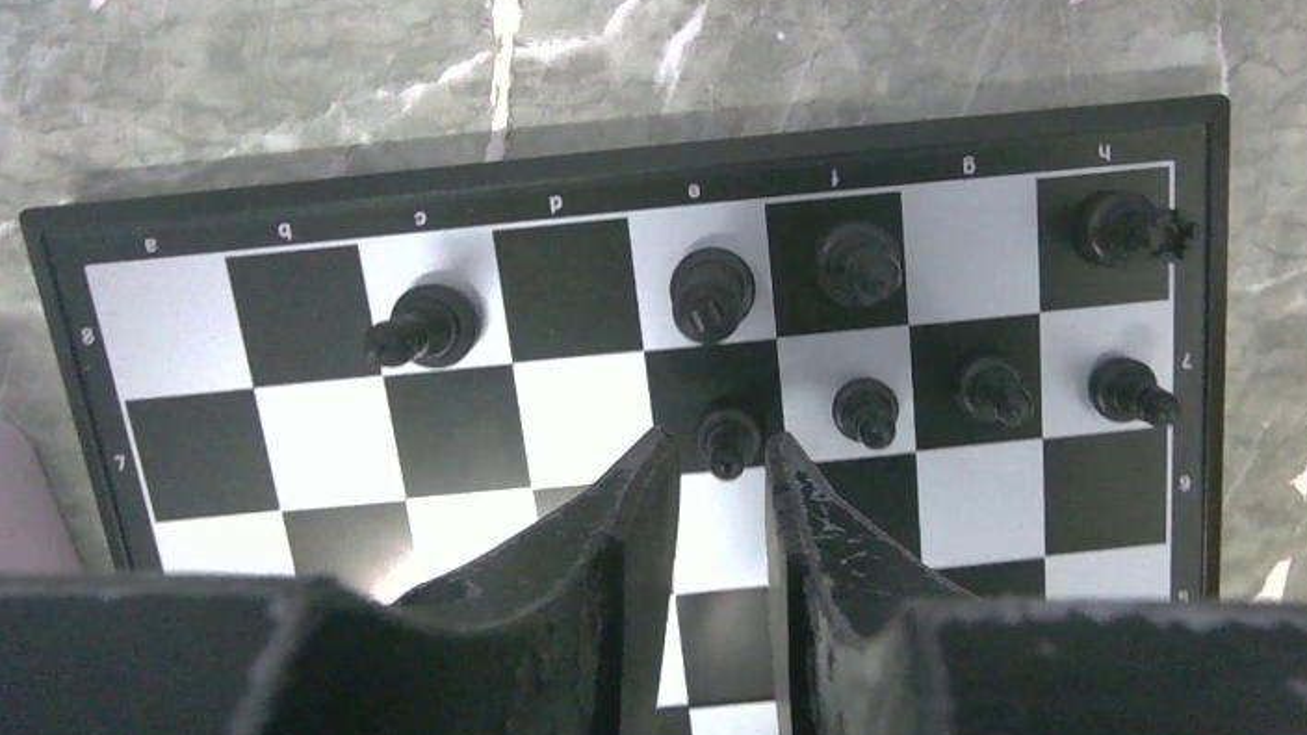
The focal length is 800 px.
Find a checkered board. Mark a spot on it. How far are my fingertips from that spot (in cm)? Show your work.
Where the fingertips would meet: at (720, 442), depth ≈ 14.9 cm
Checkered board: at (288, 463), depth ≈ 19.6 cm
Forward = object depth − fingertip depth = 19.6 − 14.9 = 4.7 cm
Right of the fingertips ≈ -10.8 cm
Down from the fingertips ≈ 1.1 cm
Total distance = √(forward² + right² + down²) = √(4.7² + (-10.8)² + 1.1²) = 11.8 cm
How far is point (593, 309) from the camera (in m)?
0.190
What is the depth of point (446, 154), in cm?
19.8
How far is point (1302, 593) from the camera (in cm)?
22.6
